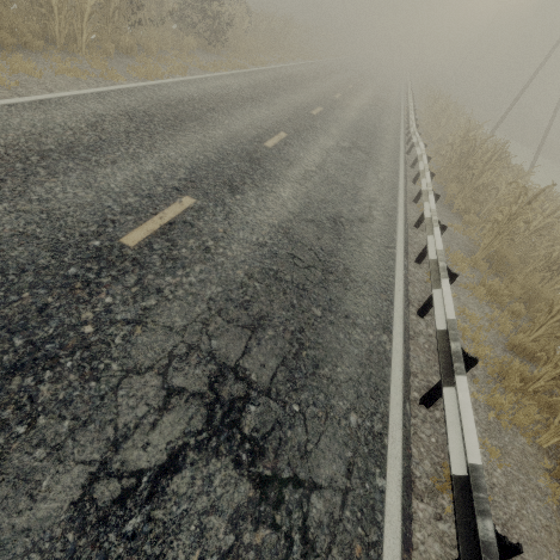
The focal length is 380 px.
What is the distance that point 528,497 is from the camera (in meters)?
4.13

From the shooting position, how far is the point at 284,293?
5.01 meters

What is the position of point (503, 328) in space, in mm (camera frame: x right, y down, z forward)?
(4059, 925, 7064)

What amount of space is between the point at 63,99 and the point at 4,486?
738cm

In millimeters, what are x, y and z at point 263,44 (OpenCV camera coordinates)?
(-1096, -14413, 25215)

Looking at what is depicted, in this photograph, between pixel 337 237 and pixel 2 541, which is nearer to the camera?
pixel 2 541

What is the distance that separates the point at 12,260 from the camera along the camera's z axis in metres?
3.65

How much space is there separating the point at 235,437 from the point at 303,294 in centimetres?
246

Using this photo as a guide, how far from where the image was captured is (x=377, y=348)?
4954 millimetres

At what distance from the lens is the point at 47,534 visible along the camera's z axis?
2.08 metres

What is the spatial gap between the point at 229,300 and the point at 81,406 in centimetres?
203

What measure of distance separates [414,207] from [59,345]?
1006cm

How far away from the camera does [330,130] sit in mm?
13347

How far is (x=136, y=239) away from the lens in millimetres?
4649

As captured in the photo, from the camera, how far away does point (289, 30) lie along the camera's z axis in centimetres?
2953

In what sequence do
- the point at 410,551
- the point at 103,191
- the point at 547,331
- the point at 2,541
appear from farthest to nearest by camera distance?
the point at 547,331
the point at 103,191
the point at 410,551
the point at 2,541

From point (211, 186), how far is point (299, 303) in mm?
2840

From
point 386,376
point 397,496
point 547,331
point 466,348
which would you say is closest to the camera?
point 397,496

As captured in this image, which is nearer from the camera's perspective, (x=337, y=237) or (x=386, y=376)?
(x=386, y=376)

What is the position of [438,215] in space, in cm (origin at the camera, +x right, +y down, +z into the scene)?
(456, -179, 1143)

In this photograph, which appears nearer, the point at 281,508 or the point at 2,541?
the point at 2,541

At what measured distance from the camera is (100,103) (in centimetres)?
790

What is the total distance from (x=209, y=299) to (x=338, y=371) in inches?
66.0
